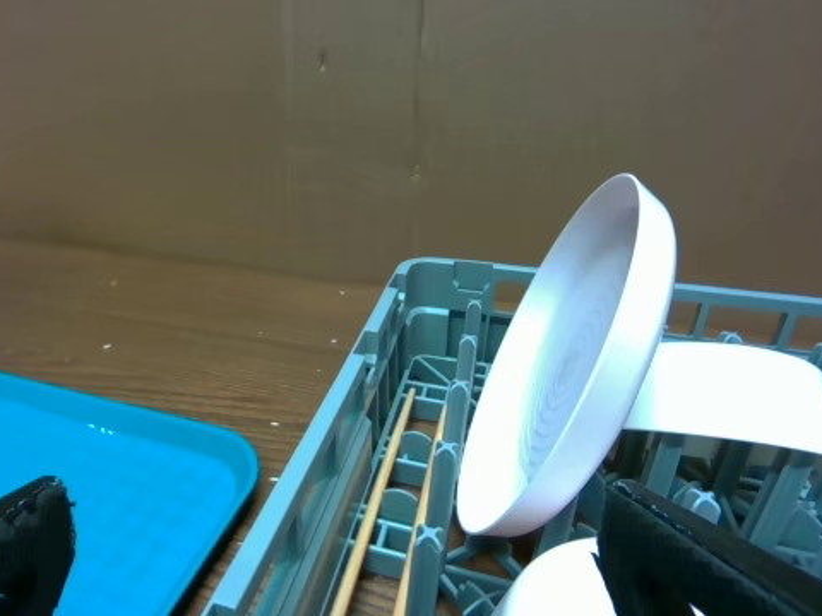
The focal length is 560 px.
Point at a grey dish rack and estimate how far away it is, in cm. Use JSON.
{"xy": [428, 343], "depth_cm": 45.7}
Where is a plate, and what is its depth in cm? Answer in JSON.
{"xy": [584, 332], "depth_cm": 29.0}
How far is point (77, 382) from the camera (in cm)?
47.0
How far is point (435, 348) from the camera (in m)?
0.46
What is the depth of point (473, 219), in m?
0.59
